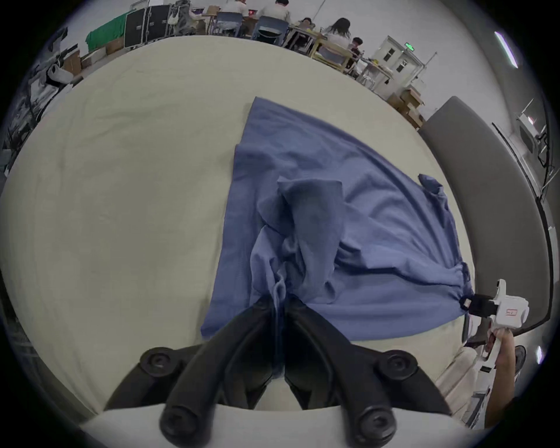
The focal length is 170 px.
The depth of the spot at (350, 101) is 0.404 m.
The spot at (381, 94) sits 3.820 m from the camera.
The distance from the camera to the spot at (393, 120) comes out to 0.560 m.
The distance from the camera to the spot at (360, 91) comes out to 0.574 m.
